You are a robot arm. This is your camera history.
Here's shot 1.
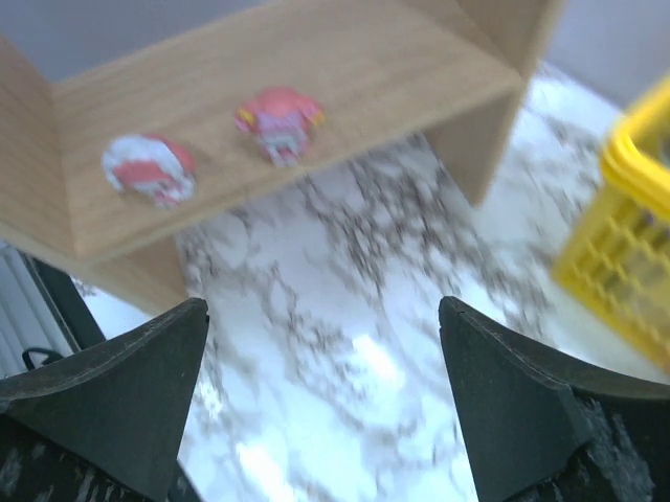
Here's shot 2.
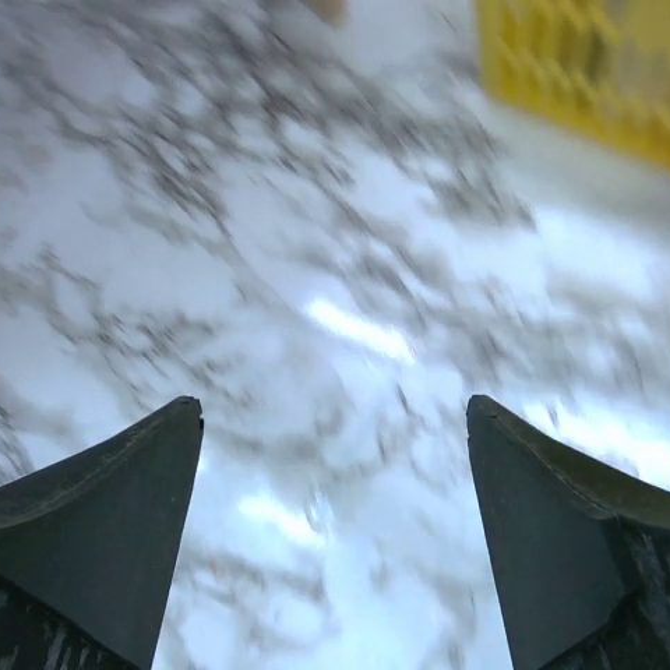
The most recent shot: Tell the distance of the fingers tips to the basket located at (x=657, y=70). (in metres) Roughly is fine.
approx 0.24 metres
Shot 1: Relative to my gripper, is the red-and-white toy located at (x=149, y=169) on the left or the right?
The answer is left.
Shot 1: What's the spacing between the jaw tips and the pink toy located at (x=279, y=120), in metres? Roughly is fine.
Approximately 0.16 metres.
